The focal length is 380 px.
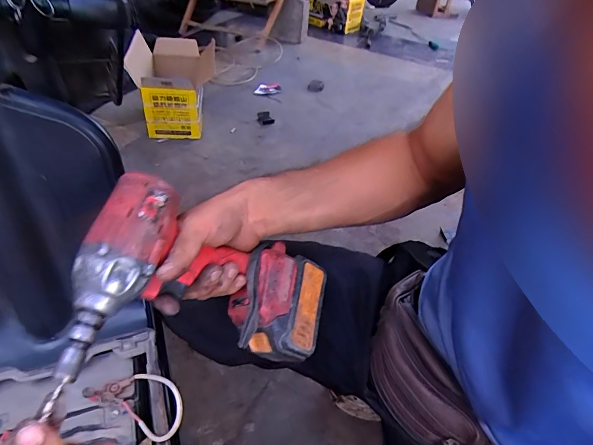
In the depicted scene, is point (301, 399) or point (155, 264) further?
point (301, 399)

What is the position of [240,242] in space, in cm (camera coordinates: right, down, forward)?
(-6.1, 2.2, 41.2)

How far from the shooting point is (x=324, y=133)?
1637 millimetres

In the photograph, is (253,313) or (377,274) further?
(377,274)

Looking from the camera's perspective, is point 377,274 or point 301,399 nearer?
point 377,274

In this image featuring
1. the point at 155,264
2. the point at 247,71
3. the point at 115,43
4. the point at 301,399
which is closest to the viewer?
the point at 155,264

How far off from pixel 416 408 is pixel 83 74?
1.899 feet

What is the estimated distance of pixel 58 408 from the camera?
27.8 centimetres

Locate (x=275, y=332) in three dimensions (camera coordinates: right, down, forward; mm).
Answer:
(-22, 115, 400)

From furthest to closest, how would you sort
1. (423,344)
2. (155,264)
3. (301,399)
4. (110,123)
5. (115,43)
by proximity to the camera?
(110,123)
(301,399)
(115,43)
(423,344)
(155,264)

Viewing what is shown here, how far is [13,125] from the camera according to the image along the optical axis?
0.389 m

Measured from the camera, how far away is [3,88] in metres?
0.382

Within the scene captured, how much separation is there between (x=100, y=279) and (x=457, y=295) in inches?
12.29

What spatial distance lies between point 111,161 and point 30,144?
0.080m

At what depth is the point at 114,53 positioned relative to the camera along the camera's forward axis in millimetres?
558

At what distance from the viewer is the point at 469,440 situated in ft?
1.133

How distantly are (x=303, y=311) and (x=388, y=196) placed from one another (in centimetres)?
16.8

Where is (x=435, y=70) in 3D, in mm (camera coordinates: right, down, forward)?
(821, -898, 2239)

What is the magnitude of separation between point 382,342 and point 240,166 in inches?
41.77

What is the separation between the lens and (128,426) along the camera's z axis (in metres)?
0.447

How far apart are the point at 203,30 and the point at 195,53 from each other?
104.2 cm

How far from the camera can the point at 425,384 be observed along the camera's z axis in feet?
1.241

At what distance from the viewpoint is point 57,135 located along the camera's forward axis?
409 millimetres
